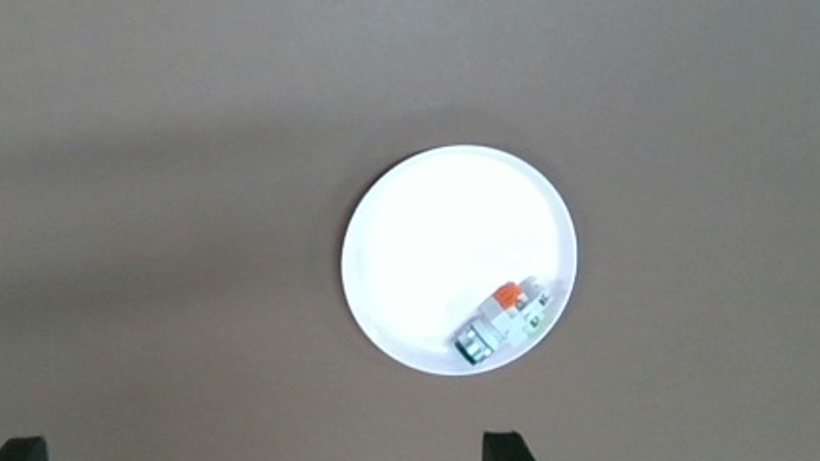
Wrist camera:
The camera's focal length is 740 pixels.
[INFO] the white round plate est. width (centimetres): 18.6
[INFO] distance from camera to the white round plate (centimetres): 58.3
